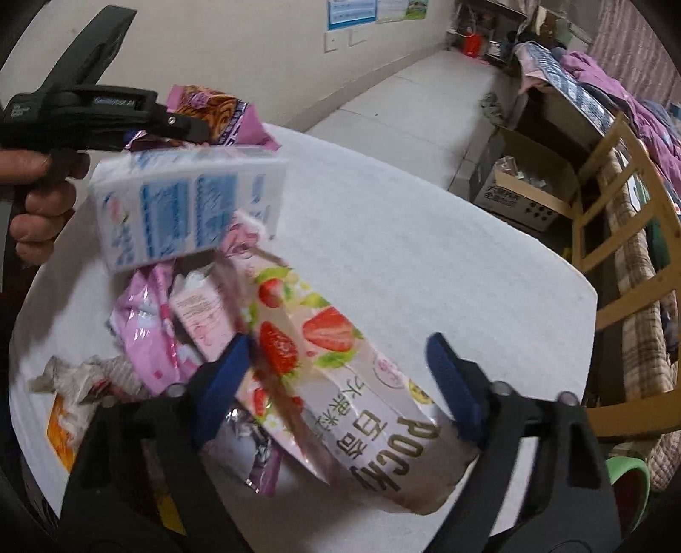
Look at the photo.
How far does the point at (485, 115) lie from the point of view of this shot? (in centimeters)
About 106.9 cm

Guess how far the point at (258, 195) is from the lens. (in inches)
About 5.2 in

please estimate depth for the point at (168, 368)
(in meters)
About 0.101 m

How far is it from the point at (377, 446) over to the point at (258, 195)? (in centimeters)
About 12.8 cm

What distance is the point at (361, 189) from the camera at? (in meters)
About 0.193 m

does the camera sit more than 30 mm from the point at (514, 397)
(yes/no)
Yes

